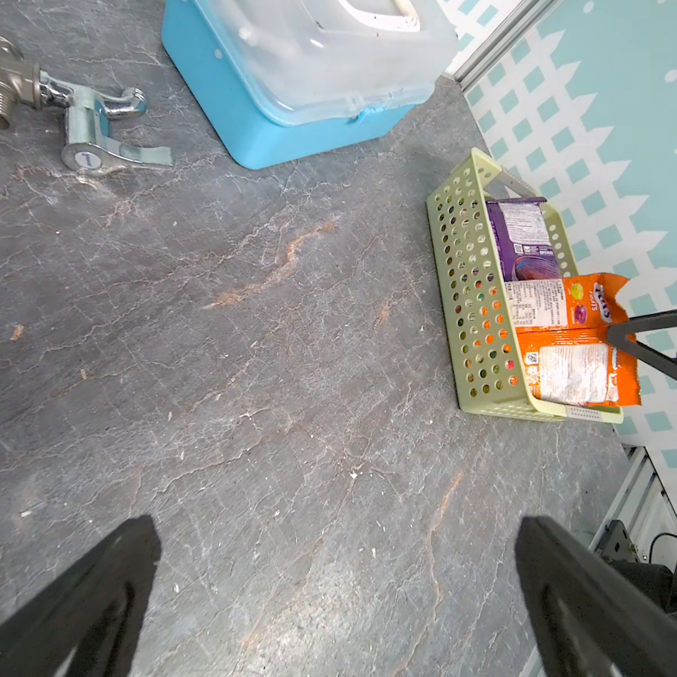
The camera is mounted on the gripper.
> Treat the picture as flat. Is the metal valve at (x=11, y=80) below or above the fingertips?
above
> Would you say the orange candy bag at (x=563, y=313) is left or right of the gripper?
right
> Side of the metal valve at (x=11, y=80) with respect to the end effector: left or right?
left
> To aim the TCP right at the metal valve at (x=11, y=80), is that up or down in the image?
up
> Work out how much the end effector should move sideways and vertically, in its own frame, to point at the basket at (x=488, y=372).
right: 6.2 inches, then down: 4.7 inches
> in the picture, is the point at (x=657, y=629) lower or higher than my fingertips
lower
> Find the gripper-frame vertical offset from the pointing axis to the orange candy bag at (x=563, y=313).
down: 3.0 inches
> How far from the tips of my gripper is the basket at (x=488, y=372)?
12.7 inches
